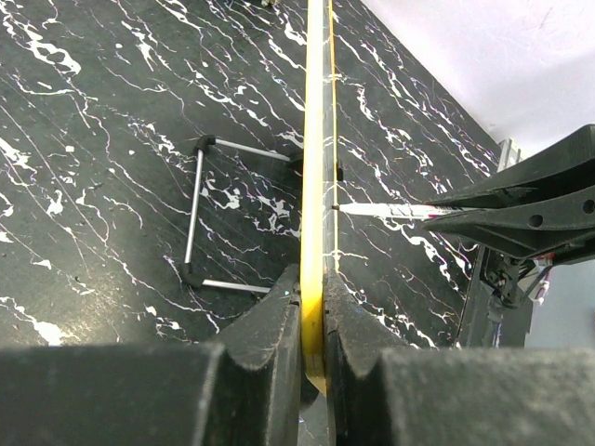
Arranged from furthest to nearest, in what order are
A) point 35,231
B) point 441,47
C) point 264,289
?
1. point 441,47
2. point 264,289
3. point 35,231

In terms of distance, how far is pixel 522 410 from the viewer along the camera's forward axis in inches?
1.14

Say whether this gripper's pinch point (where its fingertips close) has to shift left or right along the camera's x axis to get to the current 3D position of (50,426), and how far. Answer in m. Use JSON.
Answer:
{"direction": "left", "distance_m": 0.024}

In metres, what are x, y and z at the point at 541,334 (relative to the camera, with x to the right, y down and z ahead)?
(0.374, 0.172, 0.590)

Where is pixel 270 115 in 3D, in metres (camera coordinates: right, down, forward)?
(-0.032, -0.128, 0.483)

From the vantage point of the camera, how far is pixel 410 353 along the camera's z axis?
3.2cm

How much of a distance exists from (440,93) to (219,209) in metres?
0.54

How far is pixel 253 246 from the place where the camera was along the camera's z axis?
1.302ft

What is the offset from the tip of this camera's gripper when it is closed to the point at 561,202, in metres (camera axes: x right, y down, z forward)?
(0.148, -0.031, 0.075)

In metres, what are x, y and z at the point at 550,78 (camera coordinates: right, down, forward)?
(0.458, -0.261, 0.697)

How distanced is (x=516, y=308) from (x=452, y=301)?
14.4 centimetres

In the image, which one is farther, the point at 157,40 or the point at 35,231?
the point at 157,40

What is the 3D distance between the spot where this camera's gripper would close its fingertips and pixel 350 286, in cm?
29.7

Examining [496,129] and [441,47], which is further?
[496,129]

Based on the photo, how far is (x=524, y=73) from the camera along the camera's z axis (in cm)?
71.2

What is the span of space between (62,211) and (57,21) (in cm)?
19.8

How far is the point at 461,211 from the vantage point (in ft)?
0.91

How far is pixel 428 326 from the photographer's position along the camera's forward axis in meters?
0.47

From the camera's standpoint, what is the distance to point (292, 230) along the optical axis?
430 millimetres

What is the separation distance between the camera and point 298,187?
459mm

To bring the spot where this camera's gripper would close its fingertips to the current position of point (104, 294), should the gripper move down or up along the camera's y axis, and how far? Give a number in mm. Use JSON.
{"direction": "down", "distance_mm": 35}

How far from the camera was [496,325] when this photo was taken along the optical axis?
0.54 metres

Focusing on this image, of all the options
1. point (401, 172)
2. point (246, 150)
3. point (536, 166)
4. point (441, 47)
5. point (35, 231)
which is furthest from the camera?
point (441, 47)

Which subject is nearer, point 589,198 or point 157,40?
point 589,198

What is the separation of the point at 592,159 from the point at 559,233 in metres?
0.05

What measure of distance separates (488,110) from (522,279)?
1.166ft

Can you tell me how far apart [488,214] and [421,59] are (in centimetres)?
59.3
